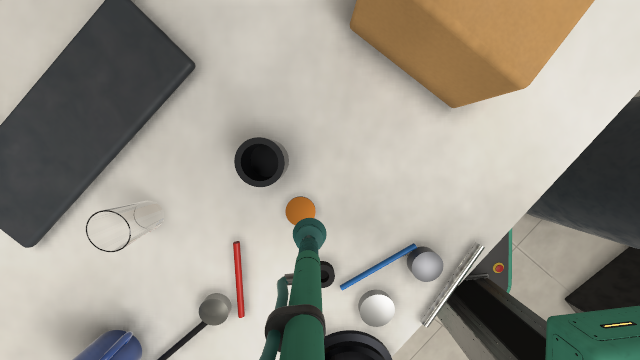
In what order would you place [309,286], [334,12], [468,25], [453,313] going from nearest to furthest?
[309,286]
[468,25]
[334,12]
[453,313]

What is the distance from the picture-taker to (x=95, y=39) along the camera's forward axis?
0.34 meters

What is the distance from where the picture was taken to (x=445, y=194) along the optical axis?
1.343ft

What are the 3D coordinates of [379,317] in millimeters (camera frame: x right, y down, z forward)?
(108, 249, 419)

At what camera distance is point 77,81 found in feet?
1.15

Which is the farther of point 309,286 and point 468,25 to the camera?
point 468,25

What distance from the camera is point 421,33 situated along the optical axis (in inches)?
10.86

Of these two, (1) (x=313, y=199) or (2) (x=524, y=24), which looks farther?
(1) (x=313, y=199)

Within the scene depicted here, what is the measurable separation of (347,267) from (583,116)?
485 mm

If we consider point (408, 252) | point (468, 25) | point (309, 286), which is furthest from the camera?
point (408, 252)

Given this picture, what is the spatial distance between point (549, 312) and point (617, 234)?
79.9 cm

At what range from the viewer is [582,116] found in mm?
398

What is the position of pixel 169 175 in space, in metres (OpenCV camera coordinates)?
(-0.254, -0.008, 0.390)

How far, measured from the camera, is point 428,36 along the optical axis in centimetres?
27.3

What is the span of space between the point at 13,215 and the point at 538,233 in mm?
1920

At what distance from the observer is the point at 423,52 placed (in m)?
0.30

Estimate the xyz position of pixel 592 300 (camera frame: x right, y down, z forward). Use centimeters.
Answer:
(144.0, 63.7, 122.4)

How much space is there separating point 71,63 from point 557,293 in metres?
2.14

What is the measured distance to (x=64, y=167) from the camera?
366 millimetres

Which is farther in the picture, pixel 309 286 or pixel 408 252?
pixel 408 252

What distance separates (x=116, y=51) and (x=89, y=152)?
0.527ft

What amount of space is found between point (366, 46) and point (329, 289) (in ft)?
1.39

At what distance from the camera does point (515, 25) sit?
242 mm
